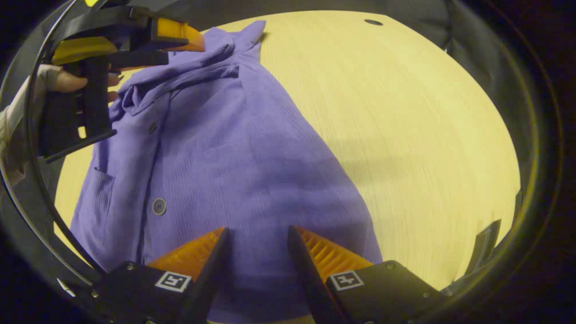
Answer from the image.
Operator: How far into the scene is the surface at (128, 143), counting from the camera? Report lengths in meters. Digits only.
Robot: 0.194
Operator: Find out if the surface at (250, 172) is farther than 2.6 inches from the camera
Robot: yep
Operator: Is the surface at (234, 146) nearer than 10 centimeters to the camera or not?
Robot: nope
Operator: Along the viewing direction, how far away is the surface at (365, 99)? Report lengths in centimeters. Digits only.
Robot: 19.7
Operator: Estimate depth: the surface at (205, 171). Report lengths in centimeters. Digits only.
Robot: 16.4
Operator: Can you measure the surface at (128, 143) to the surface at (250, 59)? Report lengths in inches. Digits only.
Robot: 9.3
